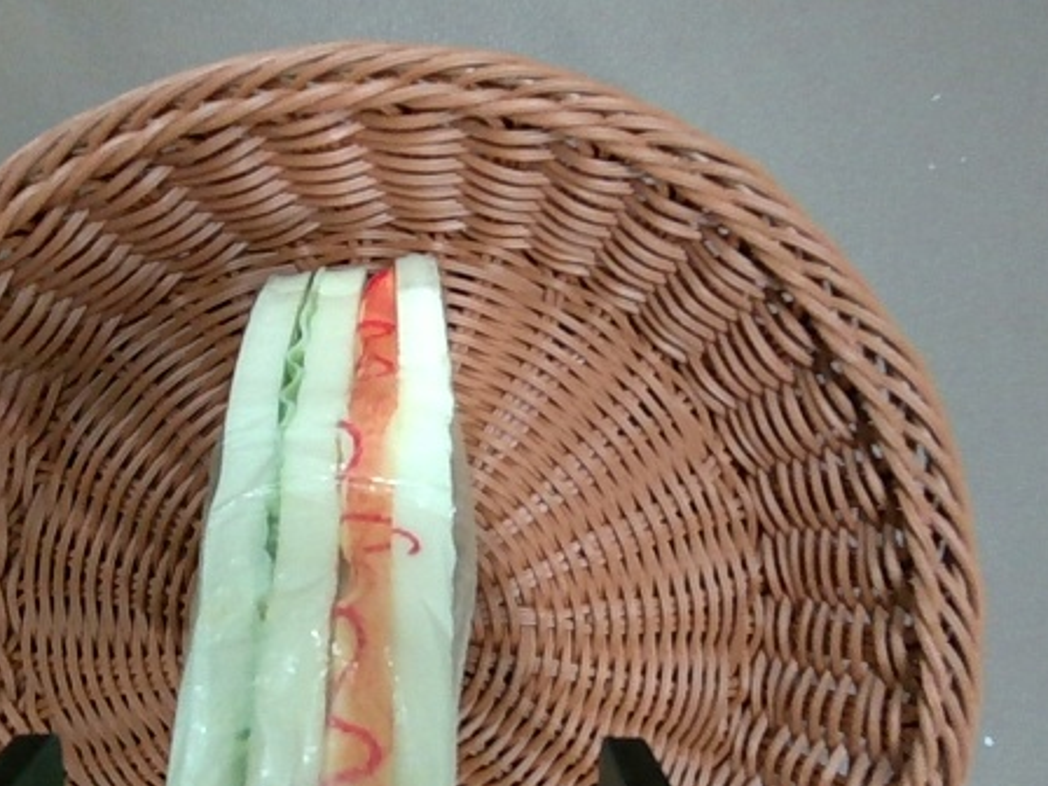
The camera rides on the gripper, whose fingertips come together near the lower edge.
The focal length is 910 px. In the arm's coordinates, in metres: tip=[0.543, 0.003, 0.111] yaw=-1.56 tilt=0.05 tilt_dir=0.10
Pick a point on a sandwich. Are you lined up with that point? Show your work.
Sandwich: pixel (326, 609)
Spot straight below the gripper: (338, 749)
Gap right in the image ≈ -0.002 m
Gap up in the image ≈ 0.024 m
Image right, in the arm's axes = (cos(yaw), sin(yaw)) = (cos(-1.56), sin(-1.56)) = (0.011, -1.000)
Image up, in the arm's axes = (-sin(yaw), cos(yaw)) = (1.000, 0.011)
Move = gap right × image right + gap up × image up = -0.002 × (0.011, -1.000) + 0.024 × (1.000, 0.011) = (0.024, 0.002) m
New position = tip + move = (0.543, 0.003) + (0.024, 0.002) = (0.567, 0.005) m
Distance to move = √(0.024² + 0.002²) = 0.024 m
Lined up (within 0.02 m)? 0.024 ≥ 0.02, so no
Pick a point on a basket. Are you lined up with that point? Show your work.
Basket: pixel (702, 473)
Spot straight below the gripper: (338, 749)
Gap right in the image ≈ 0.096 m
Gap up in the image ≈ 0.036 m
Image right, in the arm's axes = (cos(yaw), sin(yaw)) = (cos(-1.56), sin(-1.56)) = (0.011, -1.000)
Image up, in the arm's axes = (-sin(yaw), cos(yaw)) = (1.000, 0.011)
Move = gap right × image right + gap up × image up = 0.096 × (0.011, -1.000) + 0.036 × (1.000, 0.011) = (0.037, -0.096) m
New position = tip + move = (0.543, 0.003) + (0.037, -0.096) = (0.580, -0.093) m
Distance to move = √(0.037² + (-0.096)²) = 0.103 m
Lined up (within 0.02 m)? 0.103 ≥ 0.02, so no
